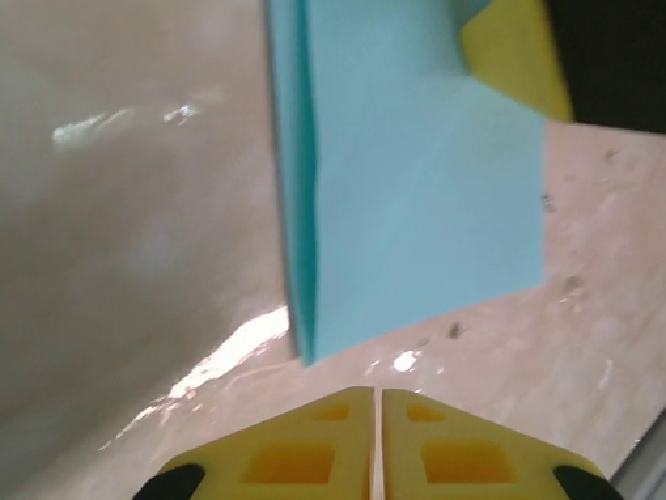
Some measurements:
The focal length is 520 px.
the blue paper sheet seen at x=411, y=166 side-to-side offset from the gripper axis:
Right by 0.9 cm.
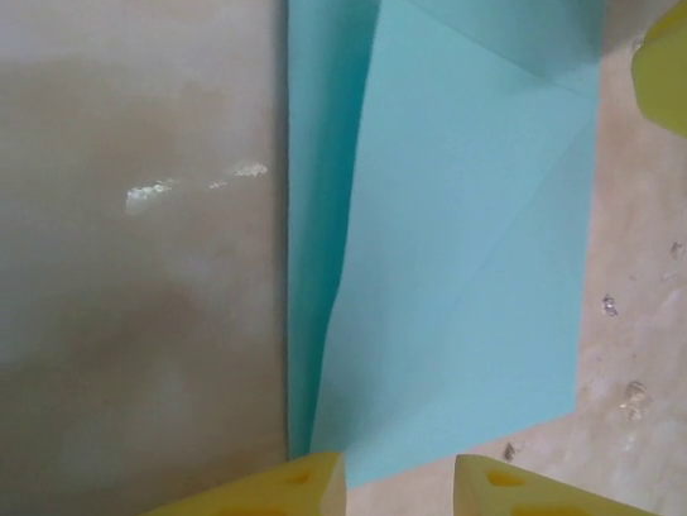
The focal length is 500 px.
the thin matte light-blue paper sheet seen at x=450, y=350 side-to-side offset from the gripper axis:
Right by 1.2 cm.
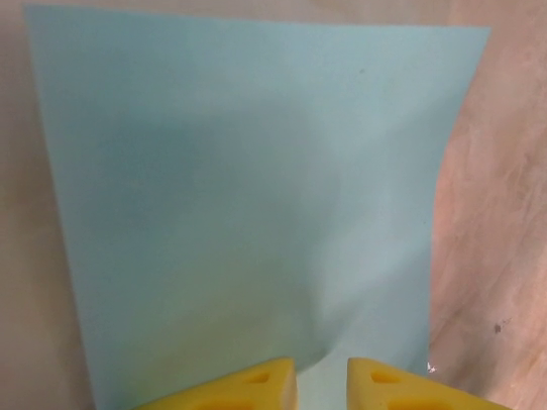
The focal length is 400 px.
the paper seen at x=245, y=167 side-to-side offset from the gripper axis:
Left by 1.4 cm.
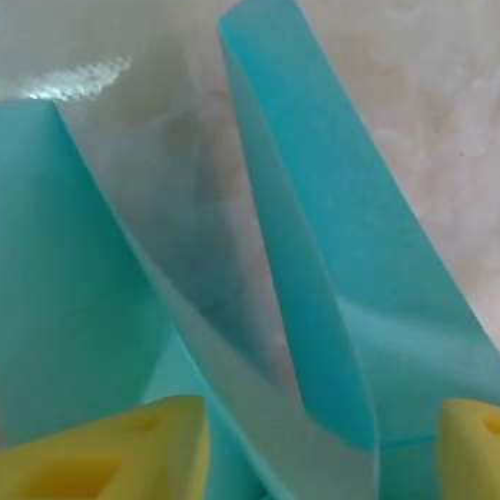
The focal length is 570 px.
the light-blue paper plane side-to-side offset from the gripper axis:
Left by 4.3 cm.
